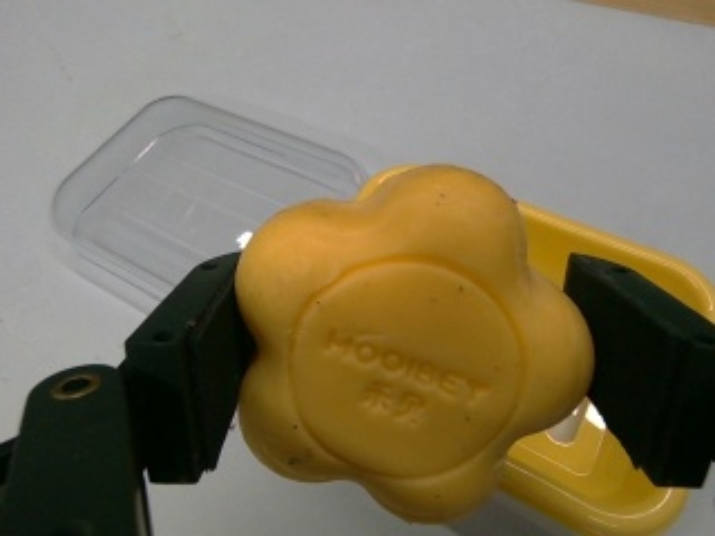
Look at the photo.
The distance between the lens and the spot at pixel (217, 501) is 166 mm.
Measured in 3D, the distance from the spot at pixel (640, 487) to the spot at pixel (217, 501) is 131 mm.
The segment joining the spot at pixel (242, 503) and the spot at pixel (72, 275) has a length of 131 mm.
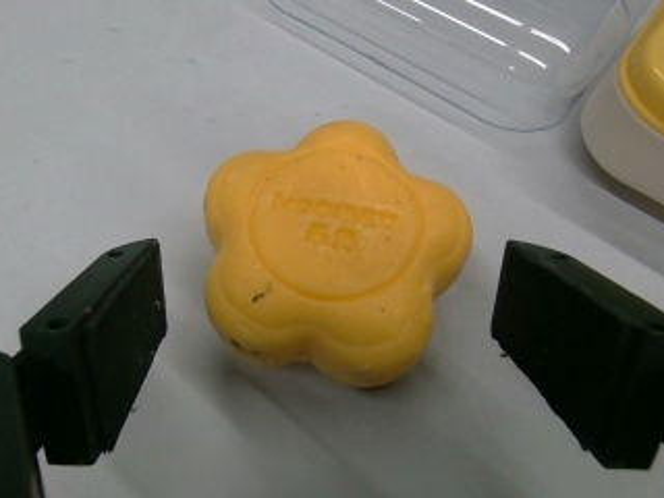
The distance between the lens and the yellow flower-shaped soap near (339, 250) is 97 mm.
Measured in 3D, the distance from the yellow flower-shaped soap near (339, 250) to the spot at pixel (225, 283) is 25 mm.
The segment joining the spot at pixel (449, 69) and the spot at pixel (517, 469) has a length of 131 mm.
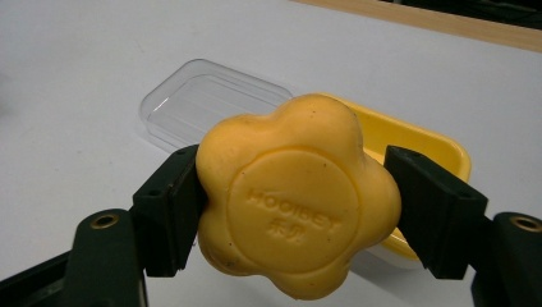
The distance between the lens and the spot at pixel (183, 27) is 364 mm.
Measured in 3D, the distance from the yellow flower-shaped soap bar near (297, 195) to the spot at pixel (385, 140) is 163 mm.
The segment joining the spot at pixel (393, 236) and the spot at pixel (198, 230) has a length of 117 mm.
